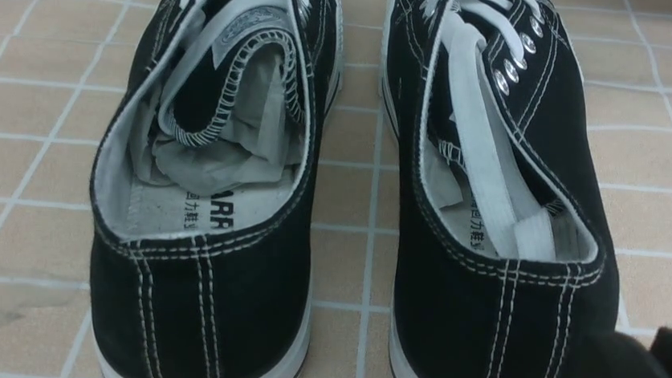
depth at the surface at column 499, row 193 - 9.3in
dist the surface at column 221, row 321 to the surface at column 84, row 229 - 4.8in
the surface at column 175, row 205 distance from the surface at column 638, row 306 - 6.9in
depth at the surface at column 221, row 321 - 7.4in
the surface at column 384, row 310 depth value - 10.3in
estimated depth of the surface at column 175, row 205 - 10.4in
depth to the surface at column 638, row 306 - 10.6in
